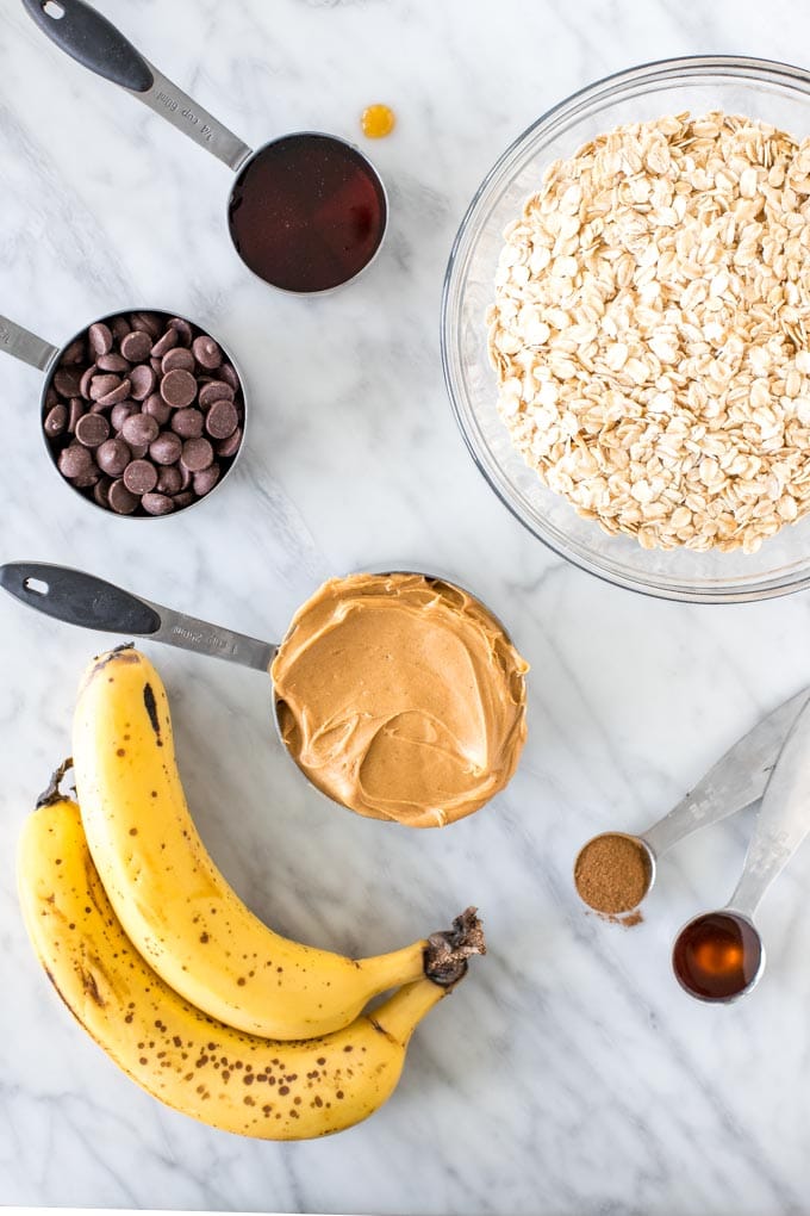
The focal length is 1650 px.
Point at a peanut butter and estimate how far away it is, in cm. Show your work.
Location: (400, 698)
Endpoints: (306, 603), (498, 790)
Apparent size = sqrt((498 - 306)^2 + (790 - 603)^2) = 268 px
Physical size: about 8.5 cm
Distance = focal length * physical size / apparent size = 1650 * 8.5 / 268 = 52.3 cm
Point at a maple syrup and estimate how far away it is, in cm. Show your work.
Location: (307, 213)
Endpoints: (259, 275), (356, 148)
Apparent size = sqrt((356 - 259)^2 + (275 - 148)^2) = 160 px
Physical size: about 5.0 cm
Distance = focal length * physical size / apparent size = 1650 * 5.0 / 160 = 51.6 cm
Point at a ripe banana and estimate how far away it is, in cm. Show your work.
Location: (188, 1034)
Endpoints: (20, 903), (371, 1110)
Apparent size = sqrt((371 - 20)^2 + (1110 - 903)^2) = 407 px
Physical size: about 12.7 cm
Distance = focal length * physical size / apparent size = 1650 * 12.7 / 407 = 51.5 cm
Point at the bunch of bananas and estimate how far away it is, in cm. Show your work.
Location: (204, 944)
Endpoints: (55, 780), (361, 1118)
Apparent size = sqrt((361 - 55)^2 + (1118 - 780)^2) = 456 px
Physical size: about 14.3 cm
Distance = focal length * physical size / apparent size = 1650 * 14.3 / 456 = 51.7 cm
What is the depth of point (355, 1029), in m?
0.537
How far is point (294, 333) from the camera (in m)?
0.546
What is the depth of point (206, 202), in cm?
54.3
